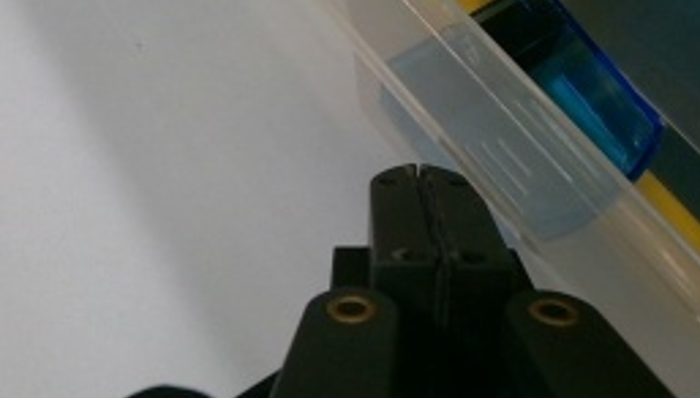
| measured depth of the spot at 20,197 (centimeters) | 20 |
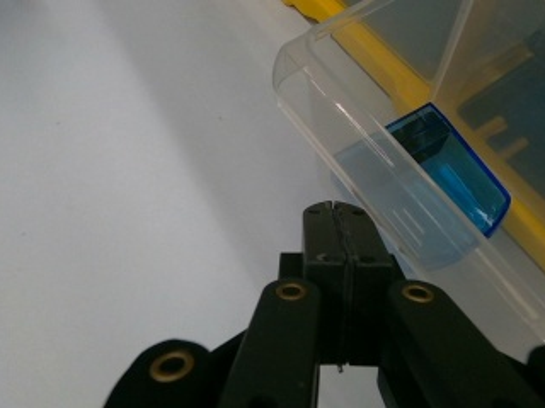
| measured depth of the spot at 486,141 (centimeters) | 17 |
